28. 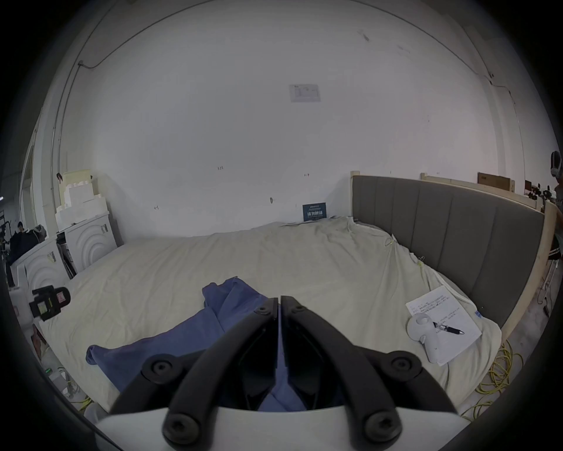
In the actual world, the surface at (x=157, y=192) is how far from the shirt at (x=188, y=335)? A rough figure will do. Around 125cm.
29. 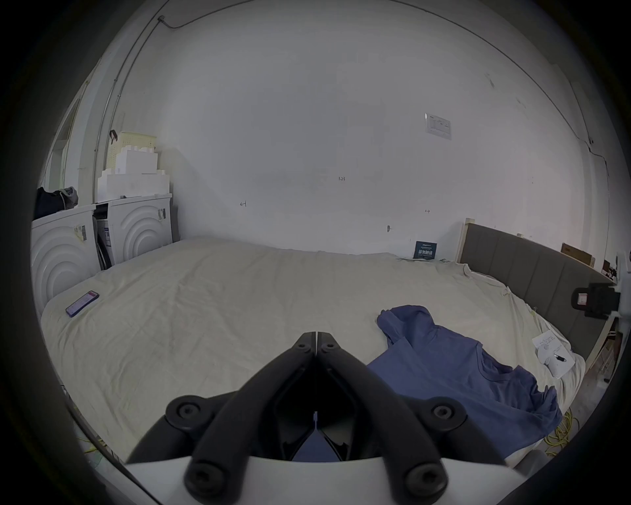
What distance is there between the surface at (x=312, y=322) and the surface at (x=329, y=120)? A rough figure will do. Around 116cm.
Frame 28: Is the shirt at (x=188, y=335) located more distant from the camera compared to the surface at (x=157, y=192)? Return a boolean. False
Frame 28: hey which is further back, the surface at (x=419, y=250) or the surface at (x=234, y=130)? The surface at (x=234, y=130).
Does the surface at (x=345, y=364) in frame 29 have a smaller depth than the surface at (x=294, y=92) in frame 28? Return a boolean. True
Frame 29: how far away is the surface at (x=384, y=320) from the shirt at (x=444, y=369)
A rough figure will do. Around 21cm.
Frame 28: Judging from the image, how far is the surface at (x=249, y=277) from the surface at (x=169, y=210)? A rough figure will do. Around 104cm.
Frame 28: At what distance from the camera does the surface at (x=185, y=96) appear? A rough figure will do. Around 90cm.
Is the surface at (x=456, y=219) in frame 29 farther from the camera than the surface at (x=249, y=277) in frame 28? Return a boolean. True
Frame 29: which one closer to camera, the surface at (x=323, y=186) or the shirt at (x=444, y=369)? The shirt at (x=444, y=369).
